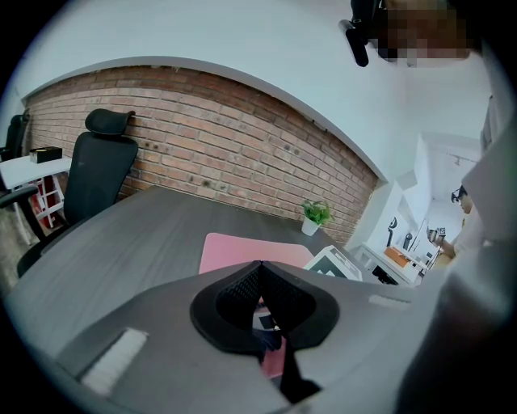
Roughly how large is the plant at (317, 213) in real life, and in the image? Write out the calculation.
Actual size ≈ 13.8 cm
Edge pixels: (314, 202), (321, 224)
Apparent size = √((321 − 314)² + (224 − 202)²) = 23 px
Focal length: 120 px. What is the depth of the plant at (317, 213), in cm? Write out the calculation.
Distance = focal length × actual size ÷ apparent size = 120 × 13.8 ÷ 23 = 72.0 cm
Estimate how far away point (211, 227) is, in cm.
44.3
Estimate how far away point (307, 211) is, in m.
0.709
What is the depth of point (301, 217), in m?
0.904
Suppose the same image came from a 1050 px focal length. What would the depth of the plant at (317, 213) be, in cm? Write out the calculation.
Distance = focal length × actual size ÷ apparent size = 1050 × 13.8 ÷ 23 = 630.0 cm
